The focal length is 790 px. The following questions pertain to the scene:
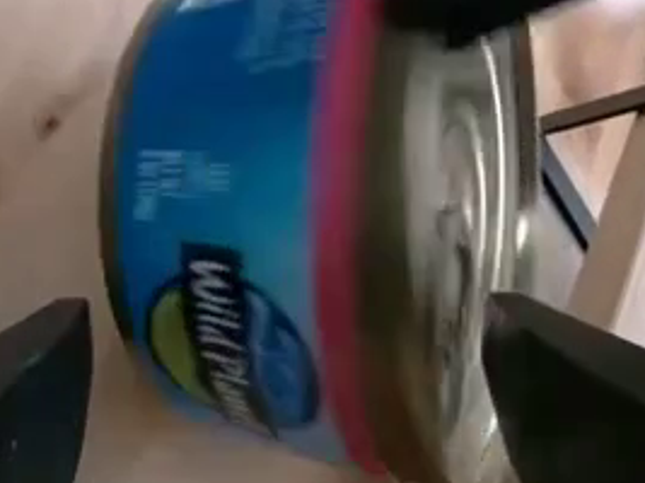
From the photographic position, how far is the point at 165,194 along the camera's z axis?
0.10 metres

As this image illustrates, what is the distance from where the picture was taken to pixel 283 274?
0.312ft

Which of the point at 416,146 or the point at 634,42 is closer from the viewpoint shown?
the point at 416,146

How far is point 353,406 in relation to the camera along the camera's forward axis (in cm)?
10.0

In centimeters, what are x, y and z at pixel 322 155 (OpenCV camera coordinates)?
(0.0, -1.0, 9.1)

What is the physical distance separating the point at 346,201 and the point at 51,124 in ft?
0.21

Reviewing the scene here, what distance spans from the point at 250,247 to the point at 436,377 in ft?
0.09

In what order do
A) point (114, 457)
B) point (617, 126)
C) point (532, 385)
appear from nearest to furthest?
point (532, 385) → point (114, 457) → point (617, 126)

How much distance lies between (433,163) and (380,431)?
3.4 centimetres

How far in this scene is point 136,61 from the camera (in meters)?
0.11

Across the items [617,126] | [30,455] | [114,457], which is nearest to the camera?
[30,455]

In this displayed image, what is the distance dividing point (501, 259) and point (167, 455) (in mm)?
66

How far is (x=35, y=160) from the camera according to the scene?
12.7 cm

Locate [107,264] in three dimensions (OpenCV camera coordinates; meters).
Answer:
(-0.031, 0.003, 0.111)

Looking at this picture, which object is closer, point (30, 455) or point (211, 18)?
point (30, 455)

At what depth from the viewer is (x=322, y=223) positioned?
9.1 cm

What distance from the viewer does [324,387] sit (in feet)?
0.33

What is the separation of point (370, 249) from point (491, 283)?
3.4 centimetres

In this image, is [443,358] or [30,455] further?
[443,358]

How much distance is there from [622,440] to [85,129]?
0.10 metres

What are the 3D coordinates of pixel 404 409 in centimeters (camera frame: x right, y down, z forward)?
(1.0, 2.0, 10.0)

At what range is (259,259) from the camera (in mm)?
96

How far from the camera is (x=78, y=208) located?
132 mm
